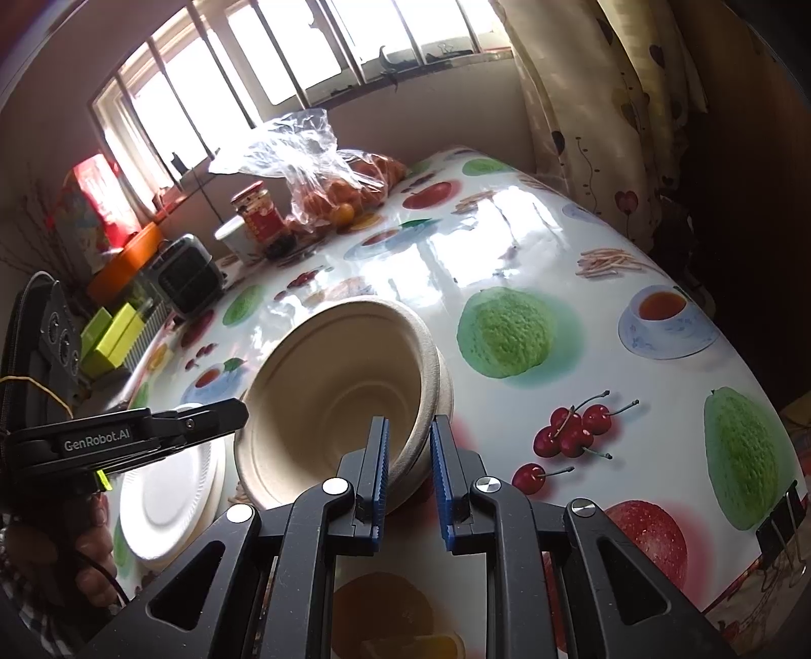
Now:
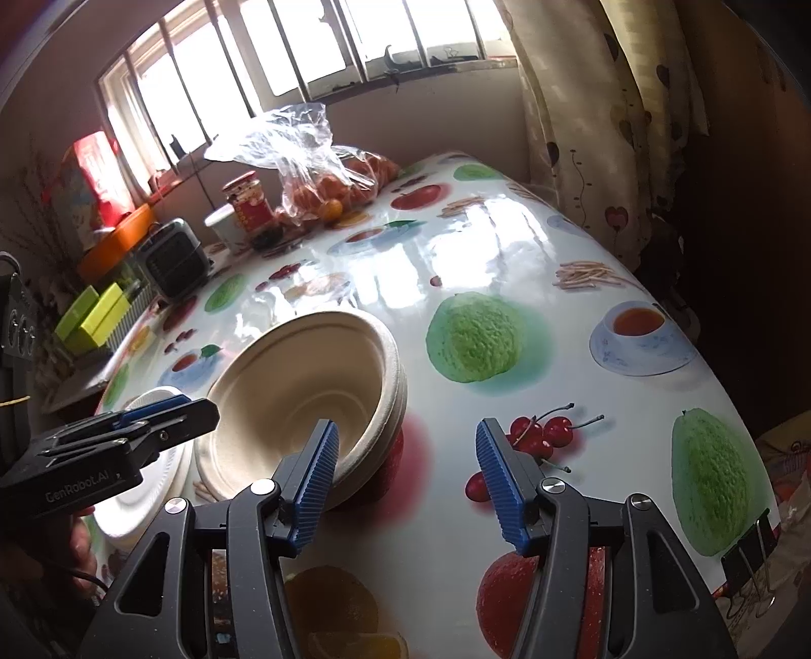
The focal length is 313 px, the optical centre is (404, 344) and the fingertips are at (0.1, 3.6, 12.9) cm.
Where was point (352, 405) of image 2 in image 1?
[392, 396]
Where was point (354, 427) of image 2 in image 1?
[396, 420]
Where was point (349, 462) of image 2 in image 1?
[406, 457]
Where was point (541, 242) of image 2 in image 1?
[559, 232]
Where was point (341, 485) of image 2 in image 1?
[400, 482]
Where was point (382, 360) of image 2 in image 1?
[417, 351]
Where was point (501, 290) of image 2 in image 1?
[526, 283]
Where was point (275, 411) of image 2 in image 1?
[312, 408]
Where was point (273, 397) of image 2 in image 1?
[308, 395]
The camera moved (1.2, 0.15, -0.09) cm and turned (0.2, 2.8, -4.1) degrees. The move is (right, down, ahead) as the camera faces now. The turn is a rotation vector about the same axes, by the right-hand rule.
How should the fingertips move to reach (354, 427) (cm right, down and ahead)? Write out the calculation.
In image 1: (396, 420)
Lens distortion: small
Without the rotation = (396, 420) rotated by (-0.2, -2.8, 4.1) degrees = (375, 420)
Shift in x = 375 - 354 = 21 px
Pixels from centre = 375 - 404 = -29 px
Depth = (focal length * move right - pixels from centre * move ahead) / shift = (313 * 1.2 - (-29) * (-0.09)) / 21 = (375.6 - 2.61) / 21 = 372.99 / 21 = 17.8 cm
Right of the camera ≈ -3.0 cm
Down from the camera ≈ 4.9 cm
Offset = (right, down, depth) - fingertips = (-3.0, 4.9, 17.8) - (0.1, 3.6, 12.9) = (-3.1, 1.3, 4.9) cm
If I closed now, would that point be between the fingertips? no
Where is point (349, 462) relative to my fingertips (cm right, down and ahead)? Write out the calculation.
In image 1: (406, 457)
Lens distortion: too large to triangulate
Depth ≈ 11.8 cm
Right of the camera ≈ -2.2 cm
Down from the camera ≈ 4.7 cm
Offset = (right, down, depth) - fingertips = (-2.2, 4.7, 11.8) - (0.1, 3.6, 12.9) = (-2.3, 1.1, -1.1) cm
If I closed now, would that point be between the fingertips? maybe
